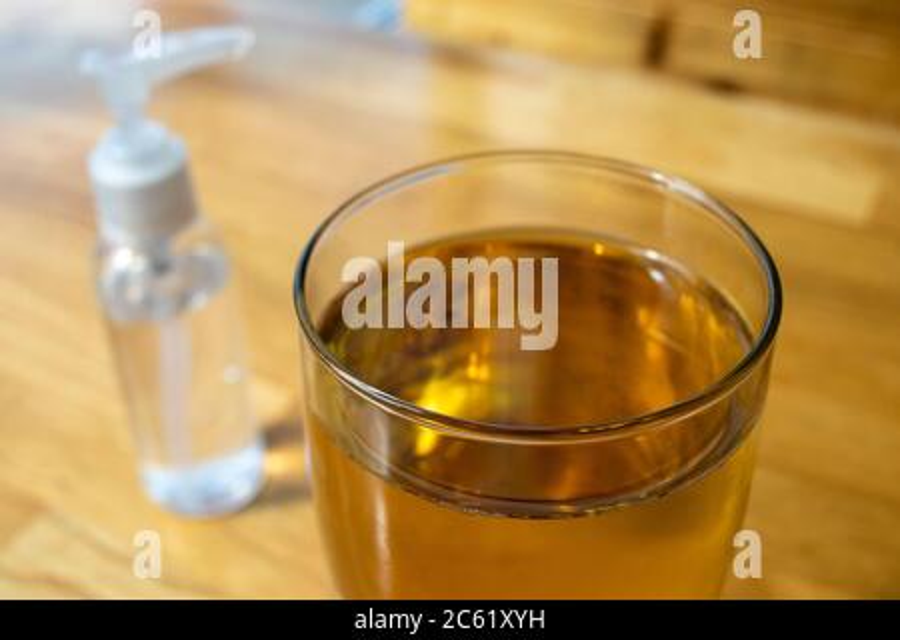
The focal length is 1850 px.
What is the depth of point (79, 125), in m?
0.55
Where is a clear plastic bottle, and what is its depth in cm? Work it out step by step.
Position in the image: (173, 293)
Edges: (129, 53), (205, 513)
Size in the image = sqrt((205 - 129)^2 + (513 - 53)^2) = 466 px
Actual size: about 10.8 cm
Depth = focal length * actual size / size in the image = 1850 * 10.8 / 466 = 42.9 cm
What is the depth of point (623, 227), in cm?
37.1
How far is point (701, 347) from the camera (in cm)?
34.8
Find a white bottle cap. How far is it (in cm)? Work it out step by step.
Position in the image: (143, 143)
Edges: (123, 241), (175, 35)
Size in the image = sqrt((175 - 123)^2 + (241 - 35)^2) = 212 px
Actual size: about 4.5 cm
Depth = focal length * actual size / size in the image = 1850 * 4.5 / 212 = 39.3 cm
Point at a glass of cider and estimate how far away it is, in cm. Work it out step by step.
Position in the image: (535, 381)
Edges: (307, 413), (771, 349)
Size in the image = sqrt((771 - 307)^2 + (413 - 349)^2) = 468 px
Actual size: about 8.8 cm
Depth = focal length * actual size / size in the image = 1850 * 8.8 / 468 = 34.8 cm
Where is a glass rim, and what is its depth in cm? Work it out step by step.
Position in the image: (543, 431)
Edges: (295, 287), (779, 303)
Size in the image = sqrt((779 - 295)^2 + (303 - 287)^2) = 484 px
Actual size: about 8.3 cm
Depth = focal length * actual size / size in the image = 1850 * 8.3 / 484 = 31.7 cm
